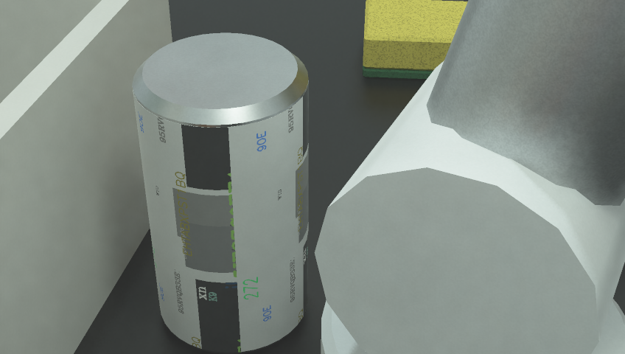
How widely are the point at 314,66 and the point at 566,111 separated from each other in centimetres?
35.3

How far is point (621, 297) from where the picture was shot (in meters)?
0.425

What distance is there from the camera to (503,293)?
0.282 m

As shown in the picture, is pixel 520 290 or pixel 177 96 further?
pixel 177 96

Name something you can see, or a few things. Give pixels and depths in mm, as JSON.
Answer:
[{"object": "can", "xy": [226, 188], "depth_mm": 340}]

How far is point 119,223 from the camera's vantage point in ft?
1.393

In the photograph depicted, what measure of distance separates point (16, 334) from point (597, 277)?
0.208m

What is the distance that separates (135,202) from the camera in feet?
1.445

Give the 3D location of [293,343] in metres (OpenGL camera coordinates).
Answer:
(-0.008, -0.072, -0.401)

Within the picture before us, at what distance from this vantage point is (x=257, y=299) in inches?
14.79

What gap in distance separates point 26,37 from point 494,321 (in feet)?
0.946

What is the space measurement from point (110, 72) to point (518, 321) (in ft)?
0.667

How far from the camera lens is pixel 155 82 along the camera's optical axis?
0.339 metres

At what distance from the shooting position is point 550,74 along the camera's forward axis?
9.94 inches

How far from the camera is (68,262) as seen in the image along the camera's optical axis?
0.378 metres

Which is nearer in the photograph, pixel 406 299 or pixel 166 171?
pixel 406 299

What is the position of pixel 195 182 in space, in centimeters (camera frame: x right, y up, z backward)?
(-4.3, -0.2, -33.9)

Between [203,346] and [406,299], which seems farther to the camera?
[203,346]
